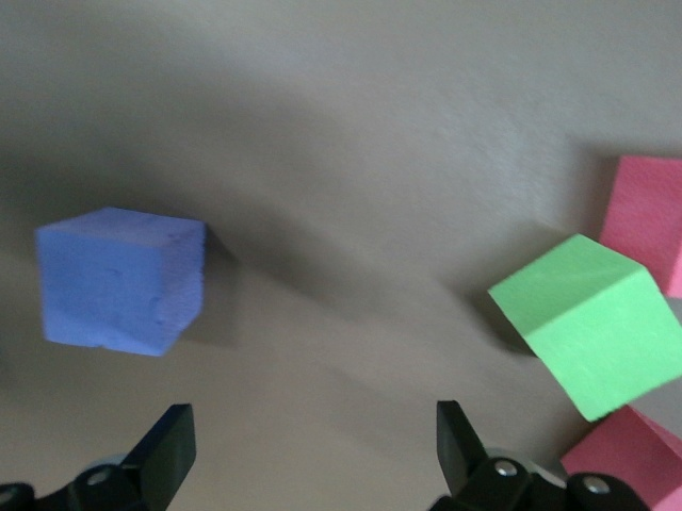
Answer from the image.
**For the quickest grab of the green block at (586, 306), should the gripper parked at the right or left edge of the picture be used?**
right

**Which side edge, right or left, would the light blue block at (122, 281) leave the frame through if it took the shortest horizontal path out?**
left

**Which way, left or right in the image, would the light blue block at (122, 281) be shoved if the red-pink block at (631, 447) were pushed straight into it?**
left

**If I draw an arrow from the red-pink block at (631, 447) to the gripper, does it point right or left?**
left

